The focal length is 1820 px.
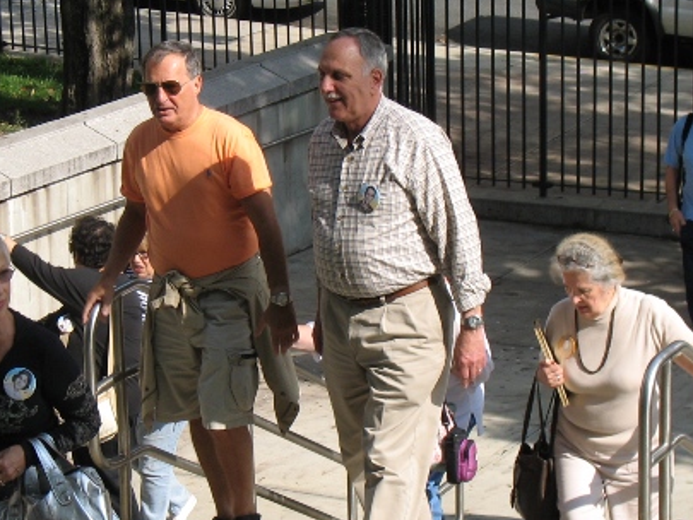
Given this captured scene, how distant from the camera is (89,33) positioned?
38.5ft

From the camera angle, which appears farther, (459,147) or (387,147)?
(459,147)

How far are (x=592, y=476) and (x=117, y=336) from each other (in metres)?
1.73

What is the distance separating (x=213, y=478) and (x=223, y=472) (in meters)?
0.08

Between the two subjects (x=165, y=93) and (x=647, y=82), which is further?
(x=647, y=82)

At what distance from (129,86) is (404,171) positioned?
6.90 m

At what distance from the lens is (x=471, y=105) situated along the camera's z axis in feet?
51.7

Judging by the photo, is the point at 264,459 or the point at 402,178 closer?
the point at 402,178

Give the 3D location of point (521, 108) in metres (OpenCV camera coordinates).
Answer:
(1.47, -1.28, 15.35)

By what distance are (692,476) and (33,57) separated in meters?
6.92

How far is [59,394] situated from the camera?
4.37 meters

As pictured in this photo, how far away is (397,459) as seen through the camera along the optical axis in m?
5.41

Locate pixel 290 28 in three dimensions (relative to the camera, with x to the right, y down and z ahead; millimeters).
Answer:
(-460, -1889, 14789)

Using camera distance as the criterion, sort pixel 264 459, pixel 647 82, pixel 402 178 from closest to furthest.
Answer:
pixel 402 178 < pixel 264 459 < pixel 647 82

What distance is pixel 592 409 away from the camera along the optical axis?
20.6 ft

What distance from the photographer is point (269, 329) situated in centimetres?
579

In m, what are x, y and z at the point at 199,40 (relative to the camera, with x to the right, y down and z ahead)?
(-1.19, -1.78, 14.66)

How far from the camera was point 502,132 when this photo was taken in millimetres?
15106

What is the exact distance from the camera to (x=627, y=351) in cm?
619

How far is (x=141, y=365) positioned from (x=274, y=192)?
5538 millimetres

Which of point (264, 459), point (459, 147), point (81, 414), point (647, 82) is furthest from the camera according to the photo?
point (647, 82)

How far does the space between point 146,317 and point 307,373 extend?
447cm

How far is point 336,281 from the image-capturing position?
5.46 m
